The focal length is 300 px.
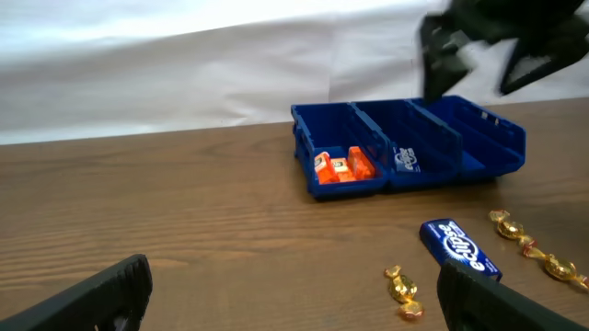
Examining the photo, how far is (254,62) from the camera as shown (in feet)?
1.807

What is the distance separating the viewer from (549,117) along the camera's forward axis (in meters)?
0.640

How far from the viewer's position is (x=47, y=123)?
0.551 meters

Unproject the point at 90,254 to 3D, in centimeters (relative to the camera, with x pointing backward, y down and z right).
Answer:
(-32.6, 9.7, -21.8)

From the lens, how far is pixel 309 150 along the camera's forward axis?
14.92 inches

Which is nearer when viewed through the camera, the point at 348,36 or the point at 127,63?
the point at 127,63

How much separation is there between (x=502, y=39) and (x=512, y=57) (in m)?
0.110

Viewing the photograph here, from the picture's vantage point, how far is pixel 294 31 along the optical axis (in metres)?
0.534

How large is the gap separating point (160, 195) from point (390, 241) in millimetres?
309

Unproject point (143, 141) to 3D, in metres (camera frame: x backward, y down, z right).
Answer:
(-0.562, -0.048, -0.275)

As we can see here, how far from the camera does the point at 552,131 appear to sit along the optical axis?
0.584 meters

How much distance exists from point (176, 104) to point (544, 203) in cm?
60.4

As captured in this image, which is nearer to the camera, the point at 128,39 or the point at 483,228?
the point at 483,228

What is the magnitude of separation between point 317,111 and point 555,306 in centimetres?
36.5

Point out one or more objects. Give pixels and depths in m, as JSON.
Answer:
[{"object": "blue-wrapped candy", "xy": [406, 159], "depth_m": 0.449}, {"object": "white backdrop", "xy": [185, 64], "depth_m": 0.534}, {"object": "blue candy bar", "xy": [460, 249], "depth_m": 0.293}]

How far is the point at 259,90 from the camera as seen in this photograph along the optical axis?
1.904 ft

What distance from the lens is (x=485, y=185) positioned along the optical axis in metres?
0.428

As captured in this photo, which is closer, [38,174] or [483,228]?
[483,228]
